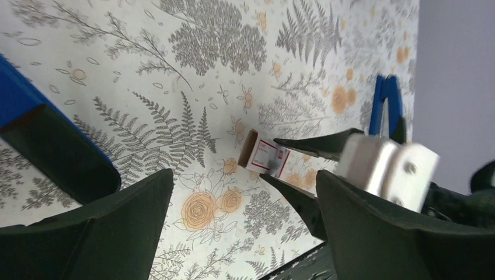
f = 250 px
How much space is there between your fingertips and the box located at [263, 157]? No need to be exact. 12 cm
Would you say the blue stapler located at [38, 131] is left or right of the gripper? left
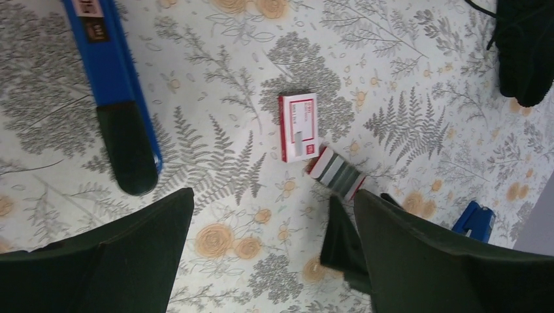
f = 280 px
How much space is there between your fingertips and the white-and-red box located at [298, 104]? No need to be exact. 15 cm
